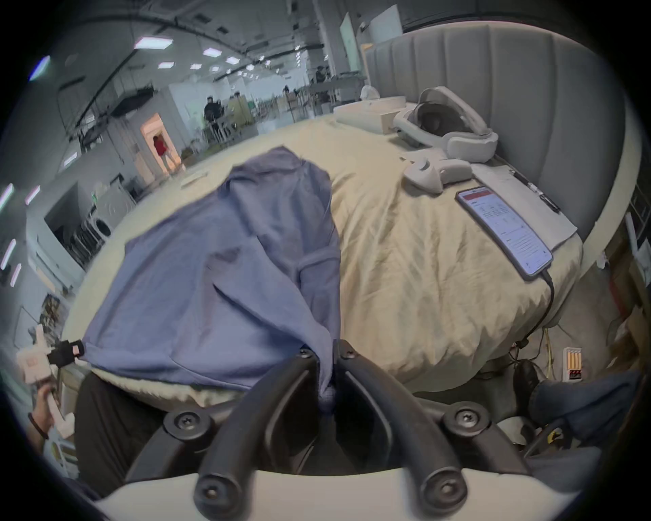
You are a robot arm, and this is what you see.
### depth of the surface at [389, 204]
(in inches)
9.4 in.

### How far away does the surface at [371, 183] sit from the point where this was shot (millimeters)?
279 mm.

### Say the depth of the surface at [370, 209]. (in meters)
0.240 m.

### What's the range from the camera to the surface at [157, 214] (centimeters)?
49.6 cm.

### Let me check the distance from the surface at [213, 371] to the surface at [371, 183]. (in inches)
12.4 in.

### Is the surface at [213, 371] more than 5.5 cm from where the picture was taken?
Yes.

